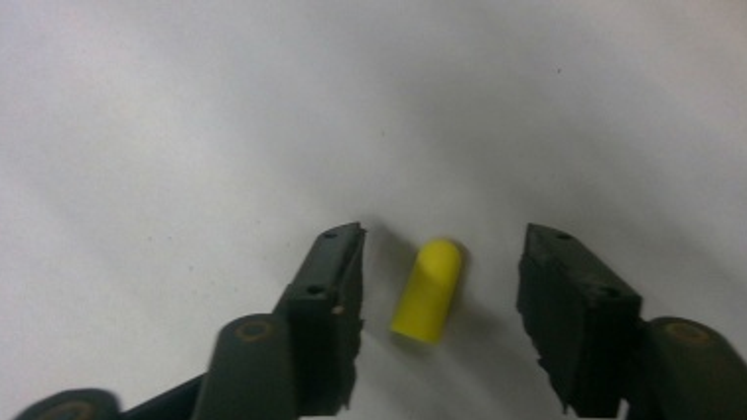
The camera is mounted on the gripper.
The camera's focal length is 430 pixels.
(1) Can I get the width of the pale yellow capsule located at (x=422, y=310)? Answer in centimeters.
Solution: 1.1 centimeters
